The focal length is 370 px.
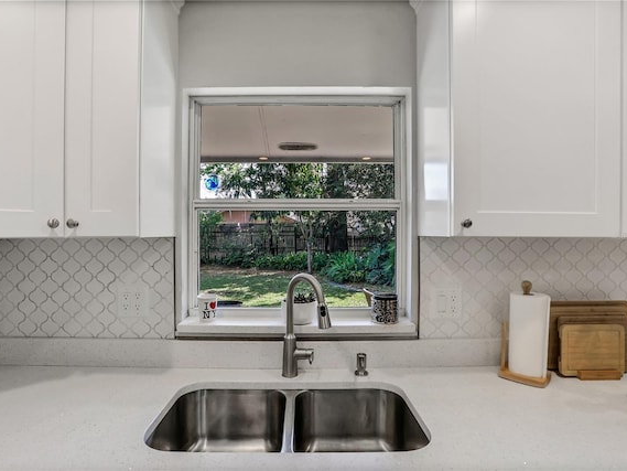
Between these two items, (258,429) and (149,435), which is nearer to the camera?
(149,435)

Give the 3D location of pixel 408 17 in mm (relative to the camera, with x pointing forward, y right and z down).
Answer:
(1569, 401, -925)

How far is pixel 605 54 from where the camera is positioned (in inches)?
49.6

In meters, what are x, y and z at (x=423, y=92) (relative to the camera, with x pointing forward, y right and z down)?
(1.47, 0.44, -0.57)

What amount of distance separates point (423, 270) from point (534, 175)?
546mm

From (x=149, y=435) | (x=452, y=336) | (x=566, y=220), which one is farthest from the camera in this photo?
(x=452, y=336)

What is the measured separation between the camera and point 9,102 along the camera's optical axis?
3.53ft

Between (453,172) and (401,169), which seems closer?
(453,172)

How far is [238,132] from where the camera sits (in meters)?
1.71

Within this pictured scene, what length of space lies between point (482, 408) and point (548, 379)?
0.37m

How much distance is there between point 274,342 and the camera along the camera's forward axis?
1511 mm

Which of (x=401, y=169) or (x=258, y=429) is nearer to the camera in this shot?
(x=258, y=429)

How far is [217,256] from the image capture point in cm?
171

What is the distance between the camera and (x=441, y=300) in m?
1.56

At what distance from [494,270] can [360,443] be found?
880 mm

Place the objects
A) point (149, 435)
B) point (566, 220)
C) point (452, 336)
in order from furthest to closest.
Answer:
point (452, 336) > point (566, 220) > point (149, 435)

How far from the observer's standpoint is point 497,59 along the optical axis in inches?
48.7

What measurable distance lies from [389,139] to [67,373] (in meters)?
1.68

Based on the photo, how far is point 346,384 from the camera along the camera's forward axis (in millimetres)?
1386

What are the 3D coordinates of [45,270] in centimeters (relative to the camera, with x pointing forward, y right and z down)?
(151, -112, 15)

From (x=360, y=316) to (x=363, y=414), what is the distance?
421mm

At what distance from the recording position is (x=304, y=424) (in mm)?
1374

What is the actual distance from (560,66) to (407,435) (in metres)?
1.35
